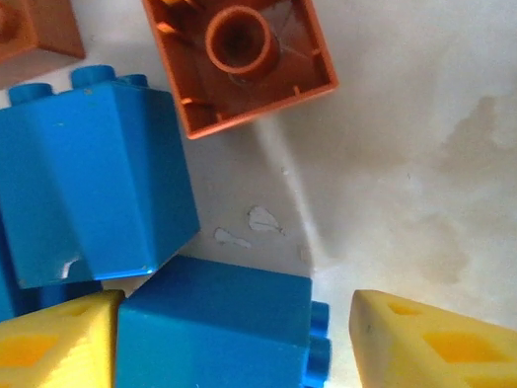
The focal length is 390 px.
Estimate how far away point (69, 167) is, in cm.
7.6
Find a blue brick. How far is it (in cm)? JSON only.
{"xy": [218, 332], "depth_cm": 7.4}
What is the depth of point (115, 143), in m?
0.074
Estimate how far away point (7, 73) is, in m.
0.102
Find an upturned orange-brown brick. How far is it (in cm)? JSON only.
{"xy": [238, 45], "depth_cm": 8.8}
